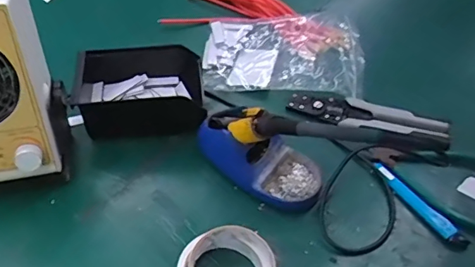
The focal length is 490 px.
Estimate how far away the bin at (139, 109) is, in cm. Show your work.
Edges: (71, 92), (202, 91)
Real size across the line of sight ≈ 17.9 cm
Size in pixels = √((202 - 71)² + (92 - 91)²) = 131 px
Distance from the camera = focal length · real size / size in pixels = 490 · 17.9 / 131 = 67.0 cm
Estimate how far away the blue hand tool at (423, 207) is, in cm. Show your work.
Edges: (372, 163), (467, 245)
Real size across the line of sight ≈ 14.2 cm
Size in pixels = √((467 - 372)² + (245 - 163)²) = 125 px
Distance from the camera = focal length · real size / size in pixels = 490 · 14.2 / 125 = 55.7 cm
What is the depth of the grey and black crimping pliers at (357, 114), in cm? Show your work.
Edges: (287, 102), (450, 126)
Real size across the line of sight ≈ 21.3 cm
Size in pixels = √((450 - 287)² + (126 - 102)²) = 165 px
Distance from the camera = focal length · real size / size in pixels = 490 · 21.3 / 165 = 63.3 cm
